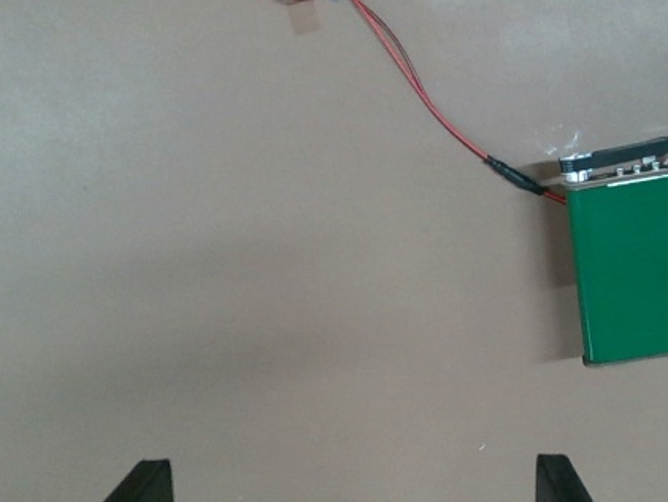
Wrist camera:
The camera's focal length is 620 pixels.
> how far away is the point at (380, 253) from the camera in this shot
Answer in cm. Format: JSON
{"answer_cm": 56.7}
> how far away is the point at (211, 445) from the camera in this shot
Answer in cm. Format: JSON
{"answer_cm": 62.9}
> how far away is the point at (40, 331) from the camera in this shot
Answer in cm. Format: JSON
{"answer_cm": 62.0}
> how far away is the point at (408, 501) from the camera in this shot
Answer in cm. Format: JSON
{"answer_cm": 62.0}
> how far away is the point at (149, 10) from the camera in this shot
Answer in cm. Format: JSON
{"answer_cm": 54.2}
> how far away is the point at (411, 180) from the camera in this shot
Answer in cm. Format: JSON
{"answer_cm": 55.0}
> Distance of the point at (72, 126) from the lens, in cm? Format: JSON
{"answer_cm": 57.2}
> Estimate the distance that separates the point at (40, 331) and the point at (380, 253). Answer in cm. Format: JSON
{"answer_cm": 33.6}
